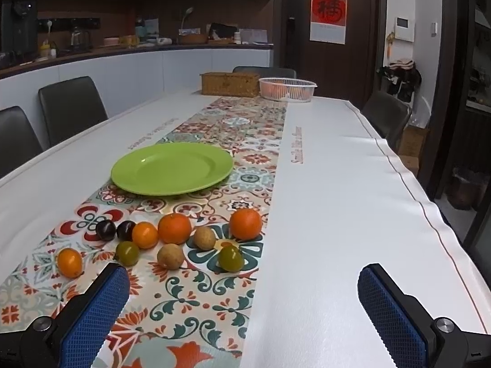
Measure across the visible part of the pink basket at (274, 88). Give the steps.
Physical span: about 23.6 cm
Edge pixels: (259, 87), (313, 92)
Apparent span = sqrt((313 - 259)^2 + (92 - 87)^2) = 54 px
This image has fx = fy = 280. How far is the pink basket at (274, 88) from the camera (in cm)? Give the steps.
Distance from the camera = focal length * physical span / apparent span = 280 * 23.6 / 54 = 122.4 cm
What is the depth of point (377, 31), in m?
2.038
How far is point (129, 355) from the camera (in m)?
0.186
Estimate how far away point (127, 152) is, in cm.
58.3
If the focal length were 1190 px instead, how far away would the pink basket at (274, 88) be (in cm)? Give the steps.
Distance from the camera = focal length * physical span / apparent span = 1190 * 23.6 / 54 = 520.1 cm
